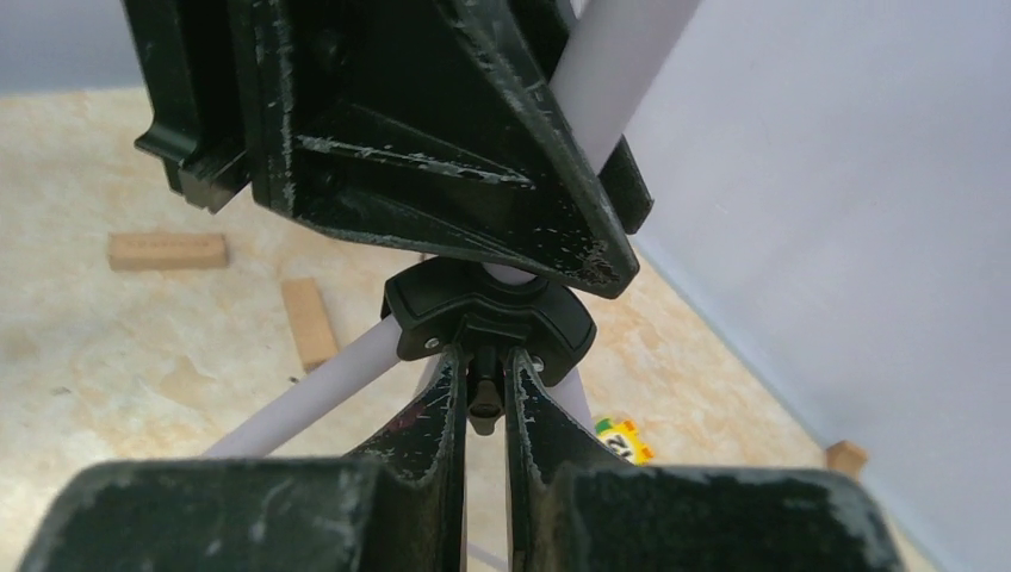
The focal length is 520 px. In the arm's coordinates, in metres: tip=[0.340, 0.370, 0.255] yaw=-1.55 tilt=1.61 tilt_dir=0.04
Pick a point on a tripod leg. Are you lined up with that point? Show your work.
Tripod leg: pixel (366, 358)
Where the gripper would land if lowered straight down: (492, 360)
Error right in the image: about -0.035 m
Error up in the image: about 0.001 m
Image right, in the arm's axes = (cos(yaw), sin(yaw)) = (cos(-1.55), sin(-1.55)) = (0.021, -1.000)
Image up, in the arm's axes = (-sin(yaw), cos(yaw)) = (1.000, 0.021)
Move = error right * image right + error up * image up = -0.035 * (0.021, -1.000) + 0.001 * (1.000, 0.021) = (0.000, 0.035) m
Target = tip + move = (0.340, 0.370) + (0.000, 0.035) = (0.340, 0.405) m
Length of the move = sqrt(0.000^2 + 0.035^2) = 0.035 m
Lined up (within 0.02 m)? 0.035 >= 0.02, so no
